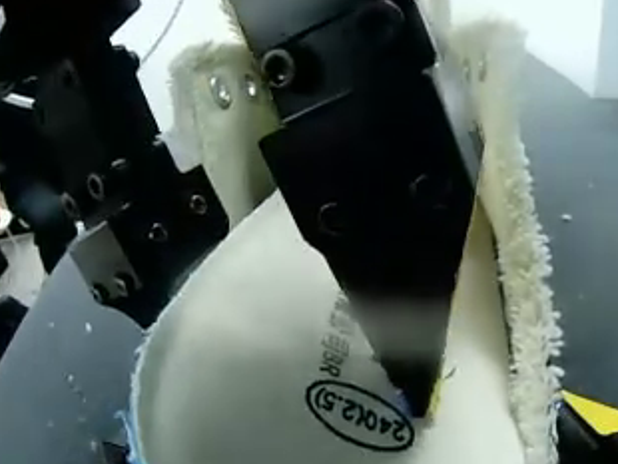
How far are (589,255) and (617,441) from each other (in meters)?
0.12

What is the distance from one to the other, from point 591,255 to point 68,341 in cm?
24.4

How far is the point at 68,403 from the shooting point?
0.14 meters

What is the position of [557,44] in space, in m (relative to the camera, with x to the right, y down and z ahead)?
(0.255, -0.212, 0.368)

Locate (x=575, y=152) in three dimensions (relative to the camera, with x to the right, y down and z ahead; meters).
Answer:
(0.168, -0.055, 0.230)

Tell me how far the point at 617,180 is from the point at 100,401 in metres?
0.28

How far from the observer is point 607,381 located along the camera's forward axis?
0.11 metres

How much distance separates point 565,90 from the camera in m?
0.33

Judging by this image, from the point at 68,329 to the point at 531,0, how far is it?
0.56 meters

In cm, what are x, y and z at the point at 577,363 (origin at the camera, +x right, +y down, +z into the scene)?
(8.8, 4.4, 11.5)

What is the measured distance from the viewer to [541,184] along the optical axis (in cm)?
20.6

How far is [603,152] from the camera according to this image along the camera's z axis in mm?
225

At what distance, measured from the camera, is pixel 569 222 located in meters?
0.18

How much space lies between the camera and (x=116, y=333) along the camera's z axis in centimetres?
17.2

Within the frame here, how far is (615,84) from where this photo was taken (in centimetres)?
29.8

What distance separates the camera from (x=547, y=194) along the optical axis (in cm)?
19.7

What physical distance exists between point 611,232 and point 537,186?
5.2cm
